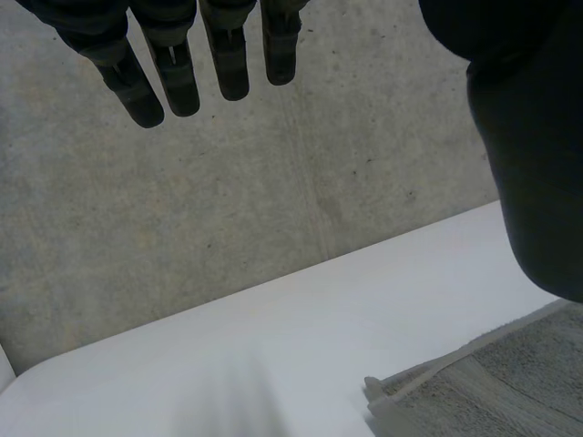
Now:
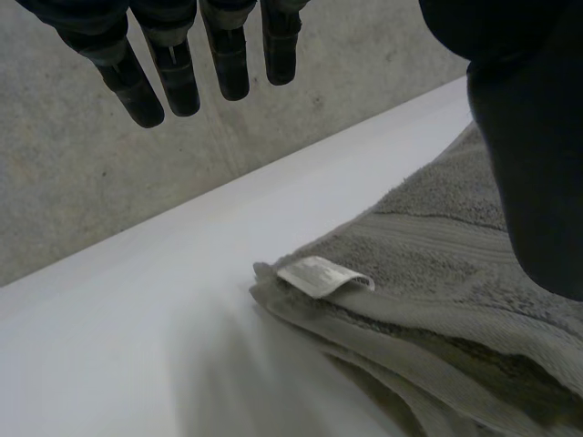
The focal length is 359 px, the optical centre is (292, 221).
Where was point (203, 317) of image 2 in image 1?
[298, 414]
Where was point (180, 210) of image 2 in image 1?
[271, 287]
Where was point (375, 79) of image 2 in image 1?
[469, 177]
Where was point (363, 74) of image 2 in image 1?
[458, 171]
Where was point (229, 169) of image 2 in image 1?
[319, 252]
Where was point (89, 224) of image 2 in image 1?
[188, 289]
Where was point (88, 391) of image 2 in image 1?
out of view
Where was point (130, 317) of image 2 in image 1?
[226, 398]
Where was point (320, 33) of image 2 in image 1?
[419, 133]
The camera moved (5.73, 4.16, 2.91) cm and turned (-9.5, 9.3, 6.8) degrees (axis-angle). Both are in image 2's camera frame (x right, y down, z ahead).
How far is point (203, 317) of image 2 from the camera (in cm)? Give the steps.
Match in image 1: (298, 414)
Lens distortion: small
Corrected for the turn = (298, 414) rotated by (9.5, -9.3, -6.8) degrees = (259, 345)
Shift in x = 259 - 203 = 56 px
Pixels from centre = 259 - 292 = -33 px
Depth = (focal length * move right - pixels from centre * move ahead) / shift = (359 * 5.73 - (-33) * 2.91) / 56 = (2057.07 - (-96.03)) / 56 = 2153.1 / 56 = 38.4 cm
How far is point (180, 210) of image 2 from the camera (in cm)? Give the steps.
Match in image 1: (271, 287)
Lens distortion: small
Corrected for the turn = (271, 287) rotated by (9.5, -9.3, -6.8) degrees = (217, 233)
Shift in x = 217 - 180 = 37 px
Pixels from centre = 217 - 292 = -75 px
Depth = (focal length * move right - pixels from centre * move ahead) / shift = (359 * 5.73 - (-75) * 2.91) / 37 = (2057.07 - (-218.25)) / 37 = 2275.32 / 37 = 61.5 cm
